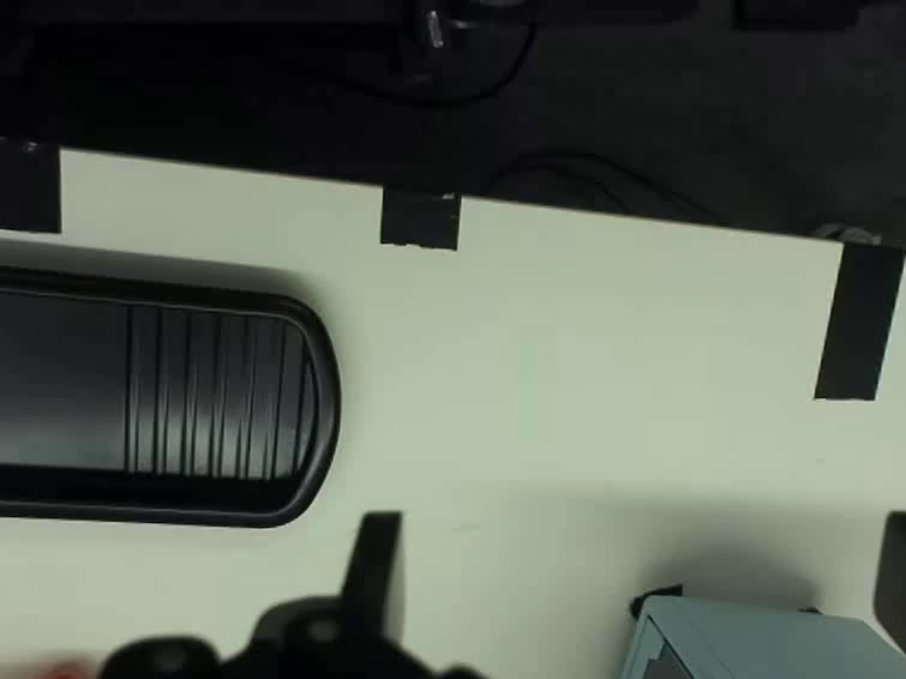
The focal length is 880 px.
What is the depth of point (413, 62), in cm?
56.7
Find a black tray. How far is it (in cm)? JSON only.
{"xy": [111, 400], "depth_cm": 55.3}
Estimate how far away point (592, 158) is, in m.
1.339
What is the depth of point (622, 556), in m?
0.657
